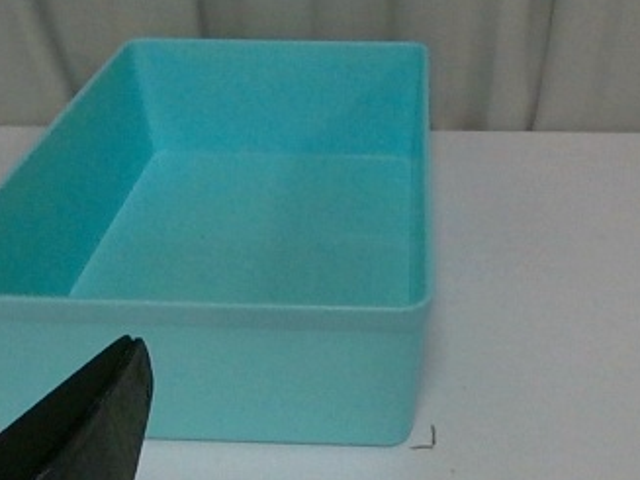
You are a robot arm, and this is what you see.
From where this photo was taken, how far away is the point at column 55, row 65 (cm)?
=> 66.3
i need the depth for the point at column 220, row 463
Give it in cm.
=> 41.2
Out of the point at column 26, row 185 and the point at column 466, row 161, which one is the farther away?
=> point at column 466, row 161
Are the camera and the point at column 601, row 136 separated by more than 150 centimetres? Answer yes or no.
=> no
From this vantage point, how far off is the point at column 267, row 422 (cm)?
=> 41.1
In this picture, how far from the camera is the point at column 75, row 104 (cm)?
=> 53.9
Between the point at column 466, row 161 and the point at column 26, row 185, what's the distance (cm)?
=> 36.5
